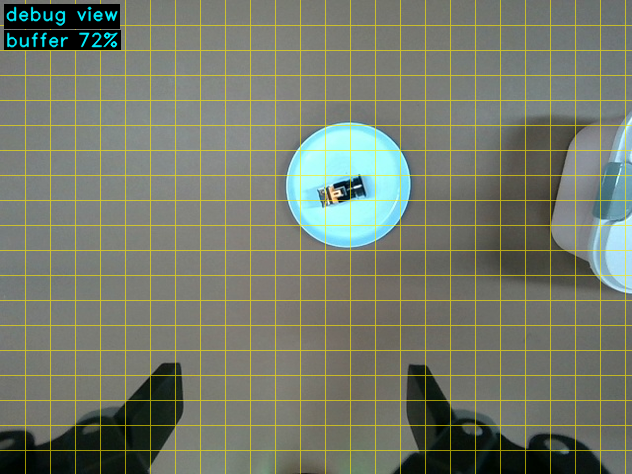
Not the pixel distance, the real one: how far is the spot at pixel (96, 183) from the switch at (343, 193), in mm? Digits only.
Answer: 391
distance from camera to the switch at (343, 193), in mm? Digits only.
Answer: 556
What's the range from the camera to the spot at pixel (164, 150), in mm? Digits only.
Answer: 589
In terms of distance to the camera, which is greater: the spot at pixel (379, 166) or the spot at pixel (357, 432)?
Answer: spot at pixel (357, 432)
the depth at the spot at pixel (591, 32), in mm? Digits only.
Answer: 539
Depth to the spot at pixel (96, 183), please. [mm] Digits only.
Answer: 602
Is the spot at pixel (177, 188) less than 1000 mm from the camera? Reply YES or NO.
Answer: YES
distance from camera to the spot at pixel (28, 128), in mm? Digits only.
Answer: 588
